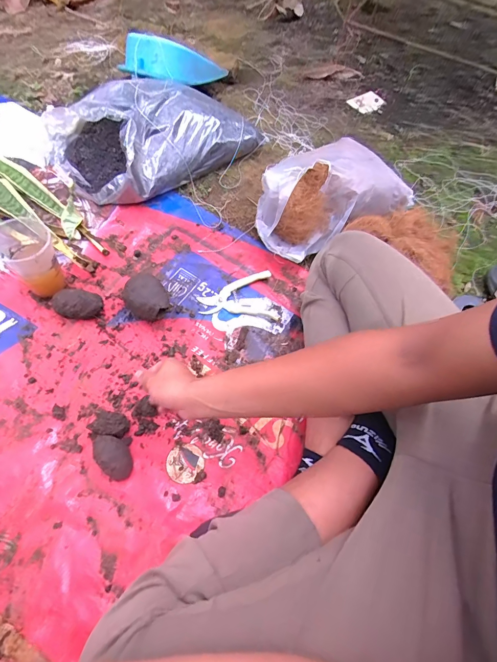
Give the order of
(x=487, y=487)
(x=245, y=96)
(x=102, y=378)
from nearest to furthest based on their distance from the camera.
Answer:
(x=487, y=487)
(x=102, y=378)
(x=245, y=96)

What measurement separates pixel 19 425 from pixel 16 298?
0.239 metres

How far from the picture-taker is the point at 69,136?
2.687 feet

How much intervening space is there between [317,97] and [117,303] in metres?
1.011

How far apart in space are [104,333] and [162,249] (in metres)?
0.218

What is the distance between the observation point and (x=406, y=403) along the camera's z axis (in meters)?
0.362

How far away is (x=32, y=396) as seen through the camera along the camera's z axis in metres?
0.578

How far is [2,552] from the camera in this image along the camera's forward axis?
0.479 meters

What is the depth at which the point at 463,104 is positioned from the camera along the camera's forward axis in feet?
4.218

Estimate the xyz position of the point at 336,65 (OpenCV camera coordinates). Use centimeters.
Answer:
(31.6, -95.8, 124.3)

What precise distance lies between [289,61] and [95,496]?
4.923 feet

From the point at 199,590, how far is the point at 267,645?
8.0 cm

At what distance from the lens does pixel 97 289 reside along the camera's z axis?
66.7 cm

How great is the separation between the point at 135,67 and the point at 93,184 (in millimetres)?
399

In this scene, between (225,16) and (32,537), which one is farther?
(225,16)

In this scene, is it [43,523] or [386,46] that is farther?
[386,46]

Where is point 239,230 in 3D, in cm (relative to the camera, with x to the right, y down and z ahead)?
(-2.1, -22.9, 78.2)

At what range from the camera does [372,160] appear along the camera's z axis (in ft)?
2.440

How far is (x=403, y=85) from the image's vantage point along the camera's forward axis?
127.3 cm

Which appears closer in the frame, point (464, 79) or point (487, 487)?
point (487, 487)

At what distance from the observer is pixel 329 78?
1228 millimetres

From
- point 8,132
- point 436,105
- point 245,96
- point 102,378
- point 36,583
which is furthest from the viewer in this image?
point 436,105

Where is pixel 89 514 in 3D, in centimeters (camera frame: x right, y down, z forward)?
(-23.5, 27.1, 51.0)
